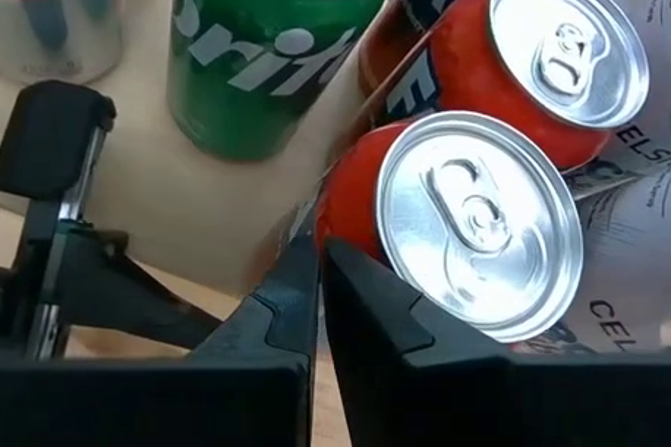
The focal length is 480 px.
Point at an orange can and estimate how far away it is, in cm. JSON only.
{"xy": [529, 57], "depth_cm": 13.1}
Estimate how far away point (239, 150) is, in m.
0.21
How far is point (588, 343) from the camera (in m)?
0.14
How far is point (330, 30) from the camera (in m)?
0.13
